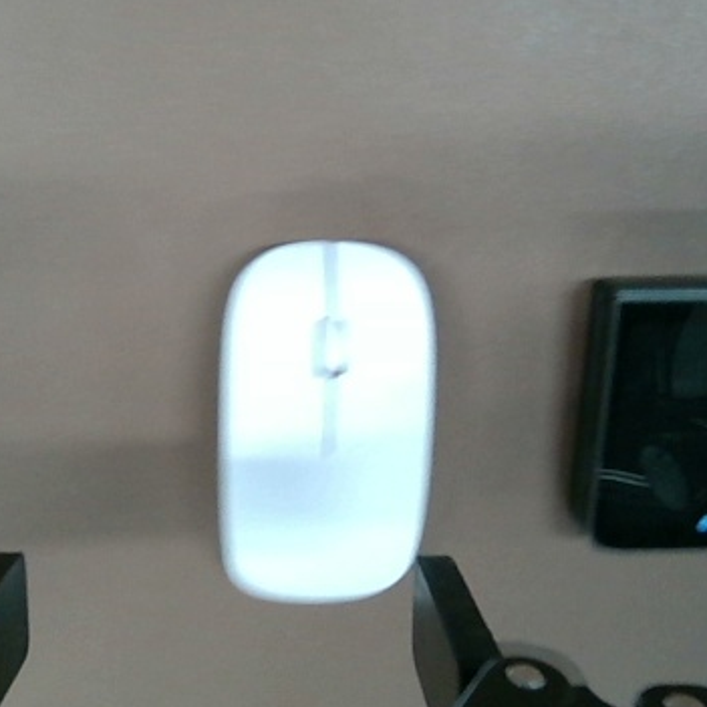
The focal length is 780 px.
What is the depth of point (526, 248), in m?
0.225
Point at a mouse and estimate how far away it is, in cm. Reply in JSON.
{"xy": [327, 397], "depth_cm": 21.0}
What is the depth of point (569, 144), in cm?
21.8
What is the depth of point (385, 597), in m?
0.252
